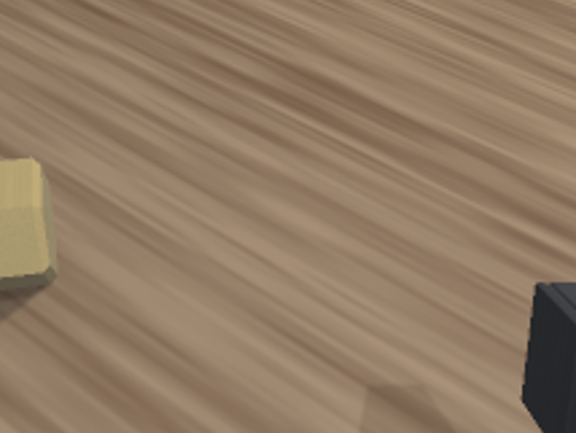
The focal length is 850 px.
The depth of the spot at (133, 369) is 17 centimetres.
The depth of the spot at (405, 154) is 22 centimetres.
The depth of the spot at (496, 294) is 19 centimetres.
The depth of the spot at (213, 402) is 17 centimetres.
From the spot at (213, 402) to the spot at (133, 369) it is 2 centimetres.
